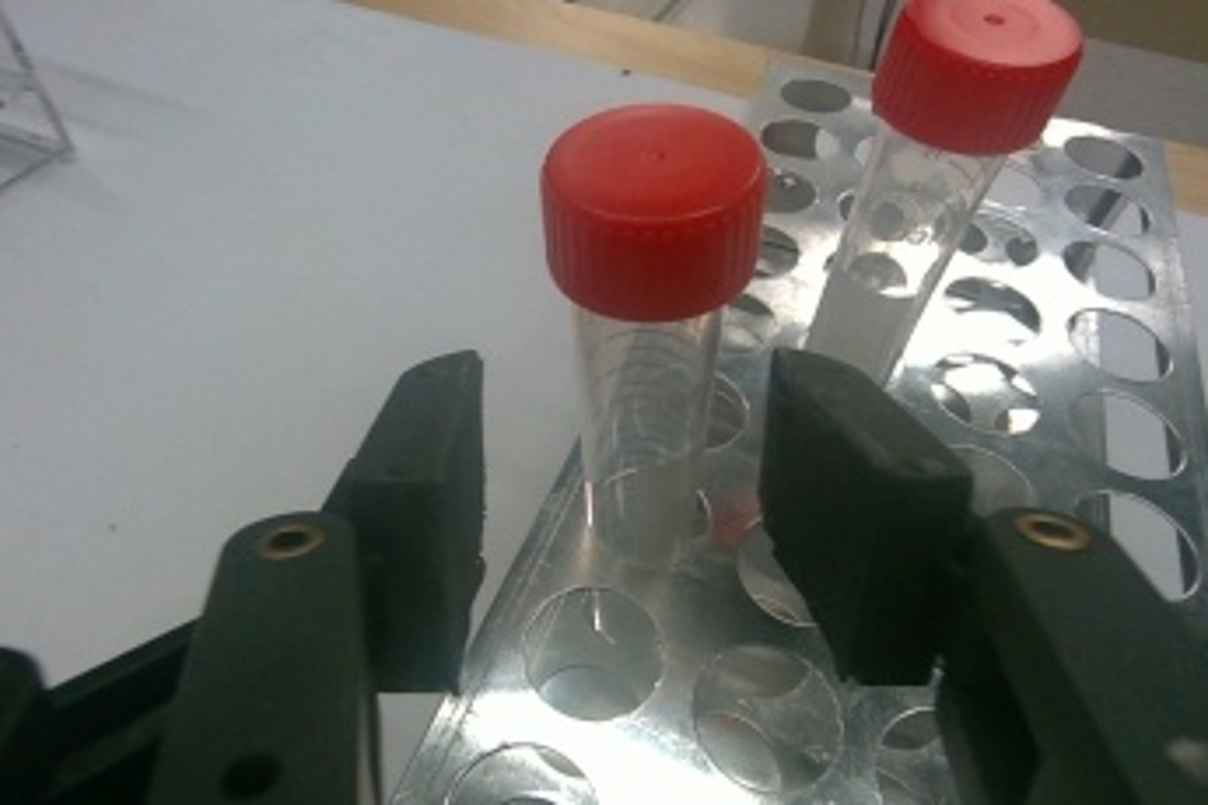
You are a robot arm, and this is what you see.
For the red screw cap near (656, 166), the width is 0.019m.
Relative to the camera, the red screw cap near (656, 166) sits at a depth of 0.067m.
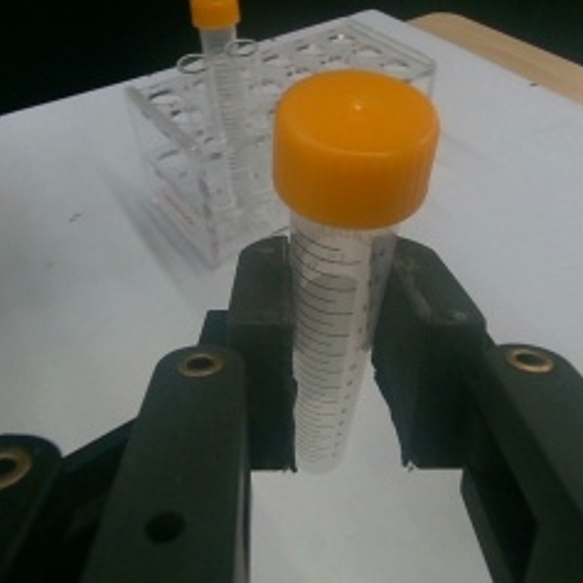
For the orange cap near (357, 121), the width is 0.020m.
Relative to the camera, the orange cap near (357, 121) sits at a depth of 0.066m.
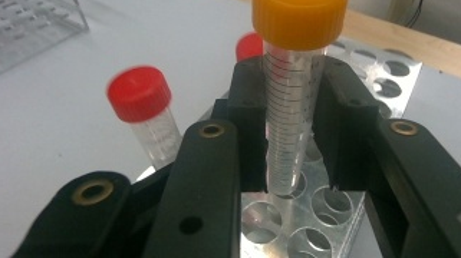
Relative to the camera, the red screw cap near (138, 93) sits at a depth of 0.108m.
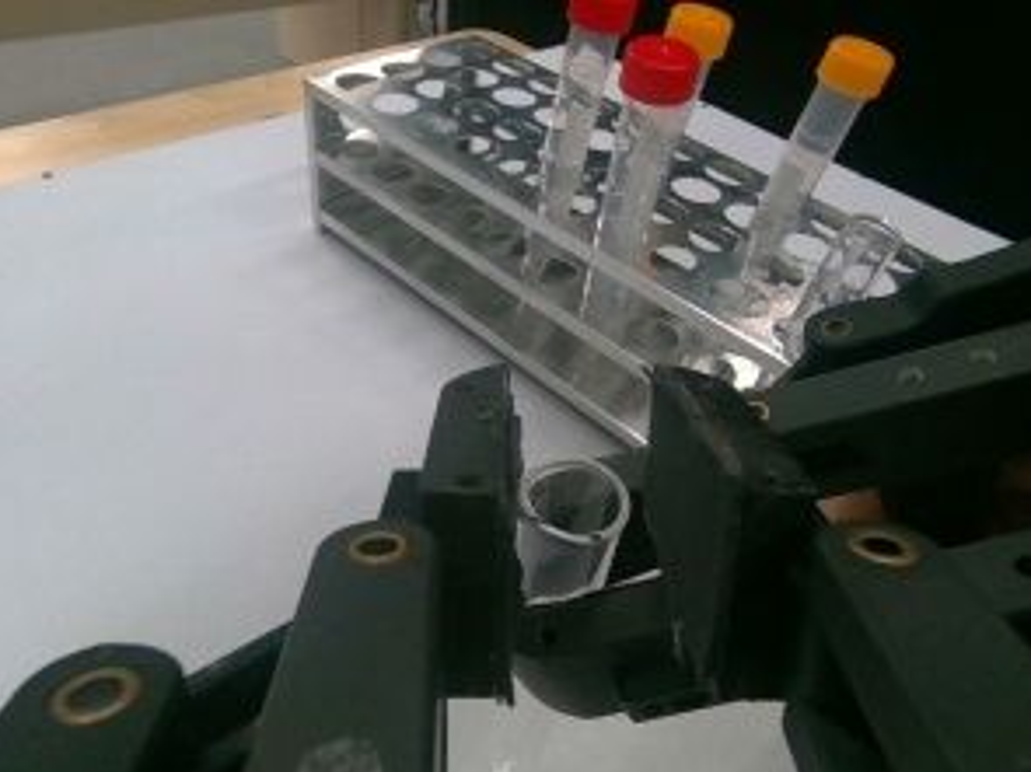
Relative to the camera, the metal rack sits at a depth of 0.301m.
